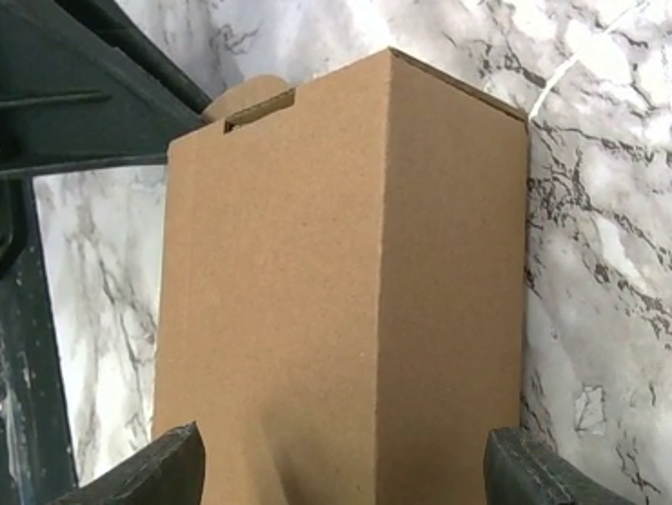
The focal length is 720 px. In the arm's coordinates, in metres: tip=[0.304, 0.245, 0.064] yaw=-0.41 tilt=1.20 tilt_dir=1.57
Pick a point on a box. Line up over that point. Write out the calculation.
Box: pixel (345, 262)
Spot straight below the gripper: (343, 439)
Gap right in the image ≈ 0.005 m
Gap up in the image ≈ 0.036 m
Image right, in the arm's axes = (cos(yaw), sin(yaw)) = (cos(-0.41), sin(-0.41)) = (0.917, -0.399)
Image up, in the arm's axes = (-sin(yaw), cos(yaw)) = (0.399, 0.917)
Move = gap right × image right + gap up × image up = 0.005 × (0.917, -0.399) + 0.036 × (0.399, 0.917) = (0.019, 0.031) m
Target = tip + move = (0.304, 0.245) + (0.019, 0.031) = (0.323, 0.276) m
Distance to move = √(0.019² + 0.031²) = 0.036 m
Already lined up (within 0.02 m)? 0.036 ≥ 0.02, so no
